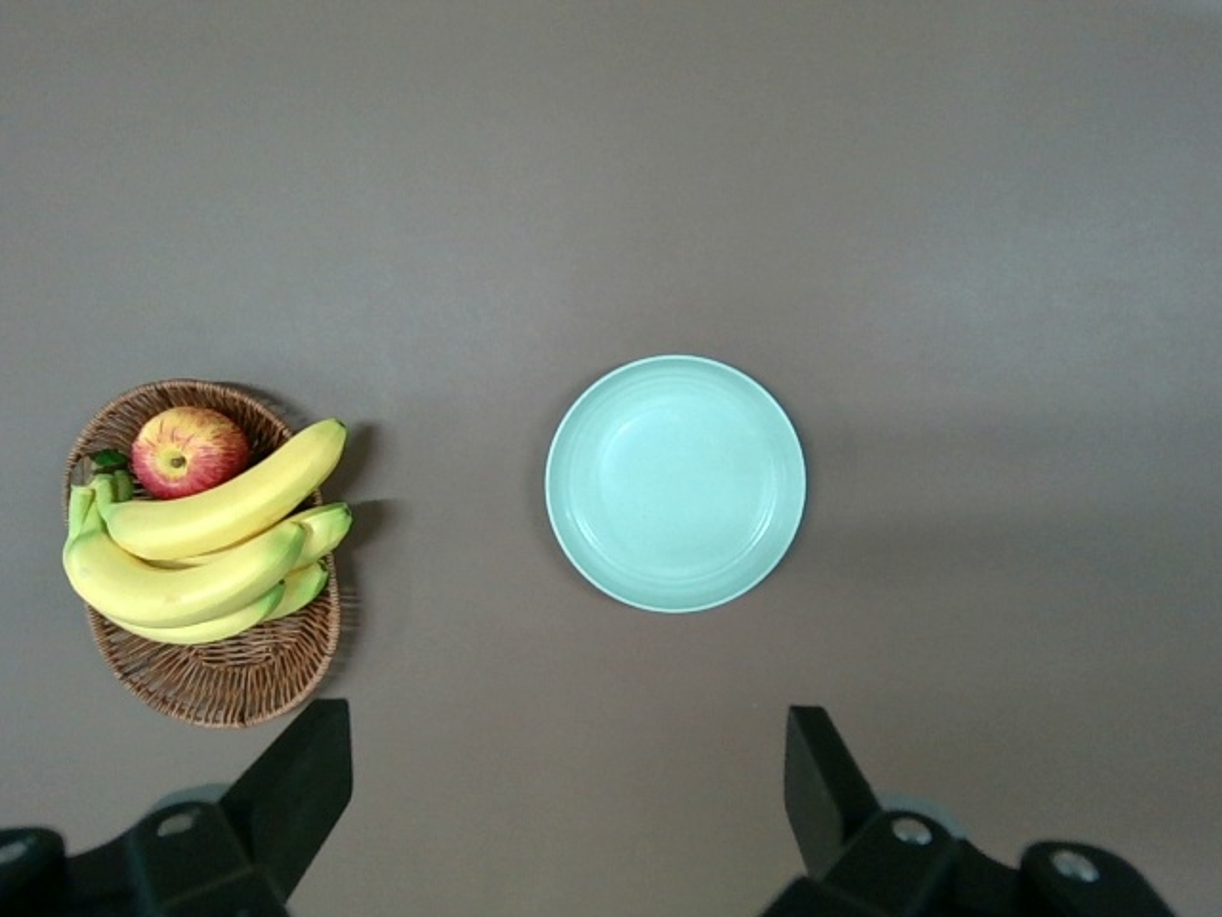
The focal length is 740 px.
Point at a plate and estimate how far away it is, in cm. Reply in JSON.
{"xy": [676, 469], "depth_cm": 58.2}
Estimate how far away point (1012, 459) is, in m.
0.58
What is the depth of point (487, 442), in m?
0.59
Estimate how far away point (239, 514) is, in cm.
51.4
